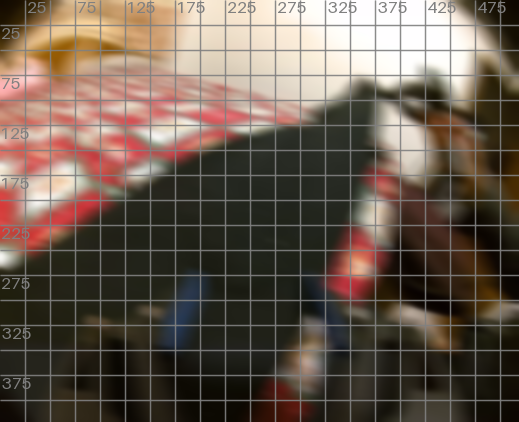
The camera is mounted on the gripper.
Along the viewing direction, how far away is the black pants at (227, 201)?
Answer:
That's 145 millimetres.
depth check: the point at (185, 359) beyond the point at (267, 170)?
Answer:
No.
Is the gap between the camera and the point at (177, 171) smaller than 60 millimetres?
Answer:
No.
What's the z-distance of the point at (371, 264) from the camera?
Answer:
168 millimetres, roughly.
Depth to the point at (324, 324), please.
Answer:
About 80 millimetres from the camera.
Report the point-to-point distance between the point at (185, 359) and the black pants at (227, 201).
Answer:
About 109 millimetres, straight-line.
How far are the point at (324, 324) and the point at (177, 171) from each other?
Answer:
My estimate is 146 millimetres.
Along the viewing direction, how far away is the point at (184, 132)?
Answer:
Around 222 millimetres.
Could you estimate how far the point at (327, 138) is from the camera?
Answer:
I'd estimate 206 millimetres.
